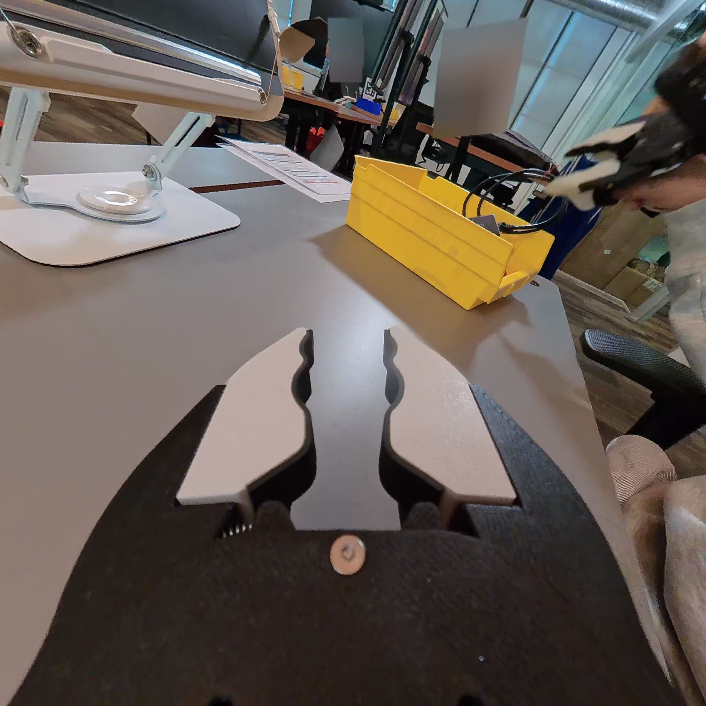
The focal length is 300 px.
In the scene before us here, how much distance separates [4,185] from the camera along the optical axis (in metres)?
0.26

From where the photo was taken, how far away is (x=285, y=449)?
0.07 m

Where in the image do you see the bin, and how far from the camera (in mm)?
[439,236], 404 mm

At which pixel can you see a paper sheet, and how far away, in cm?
(290, 168), 66.8 cm

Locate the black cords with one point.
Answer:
(492, 183)

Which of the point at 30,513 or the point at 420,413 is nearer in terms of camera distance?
the point at 420,413

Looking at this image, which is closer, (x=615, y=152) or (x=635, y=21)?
(x=615, y=152)

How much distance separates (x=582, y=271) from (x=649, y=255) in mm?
1024

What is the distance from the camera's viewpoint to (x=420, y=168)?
57.0 cm

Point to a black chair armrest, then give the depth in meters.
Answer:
(641, 366), 0.389 meters

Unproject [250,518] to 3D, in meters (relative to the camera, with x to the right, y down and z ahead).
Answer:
(-0.023, 0.036, 0.065)

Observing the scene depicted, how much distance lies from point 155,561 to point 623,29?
744.1cm

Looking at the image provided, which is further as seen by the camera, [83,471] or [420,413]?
[83,471]

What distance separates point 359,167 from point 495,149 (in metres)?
1.45

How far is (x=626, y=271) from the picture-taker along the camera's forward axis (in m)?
3.64

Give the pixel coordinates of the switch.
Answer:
(487, 223)

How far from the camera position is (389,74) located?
1066 millimetres

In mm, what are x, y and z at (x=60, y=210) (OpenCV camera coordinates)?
(-285, -139, 289)

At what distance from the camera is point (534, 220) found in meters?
1.59

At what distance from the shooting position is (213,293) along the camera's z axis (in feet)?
0.91

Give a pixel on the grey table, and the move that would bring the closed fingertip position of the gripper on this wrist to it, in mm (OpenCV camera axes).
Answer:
[191, 324], offset (-130, -13, 96)

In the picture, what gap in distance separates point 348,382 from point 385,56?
117.0 centimetres

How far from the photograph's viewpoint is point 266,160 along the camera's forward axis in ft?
2.14
